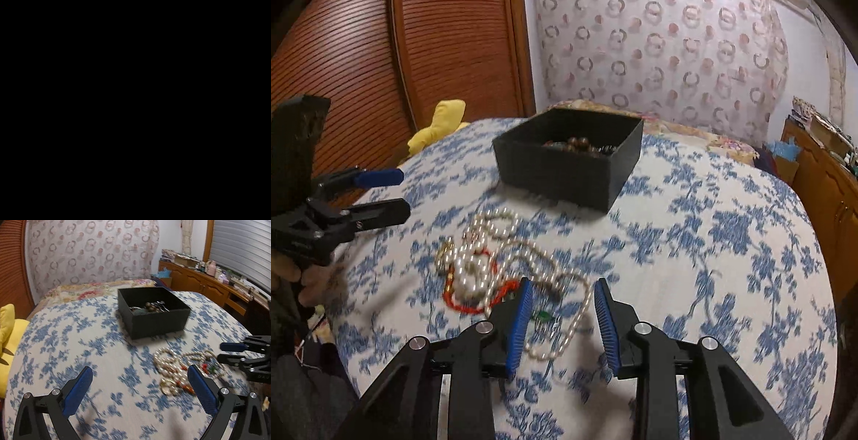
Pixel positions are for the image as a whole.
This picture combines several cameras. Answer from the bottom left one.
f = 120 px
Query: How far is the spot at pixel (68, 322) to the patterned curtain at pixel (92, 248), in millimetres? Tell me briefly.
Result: Close to 1883 millimetres.
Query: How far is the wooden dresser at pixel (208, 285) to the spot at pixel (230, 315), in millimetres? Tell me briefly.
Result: Close to 1153 millimetres.
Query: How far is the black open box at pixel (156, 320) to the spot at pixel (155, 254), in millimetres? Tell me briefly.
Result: Close to 2283 millimetres.
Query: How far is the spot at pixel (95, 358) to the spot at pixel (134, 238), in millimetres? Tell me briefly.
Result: Close to 2159 millimetres.
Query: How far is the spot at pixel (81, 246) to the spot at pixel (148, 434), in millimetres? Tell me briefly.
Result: Close to 2152 millimetres.
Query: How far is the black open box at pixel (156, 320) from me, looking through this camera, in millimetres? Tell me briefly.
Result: 208 millimetres or so.
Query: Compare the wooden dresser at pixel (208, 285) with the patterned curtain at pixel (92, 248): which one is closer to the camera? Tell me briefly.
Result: Looks like the wooden dresser.
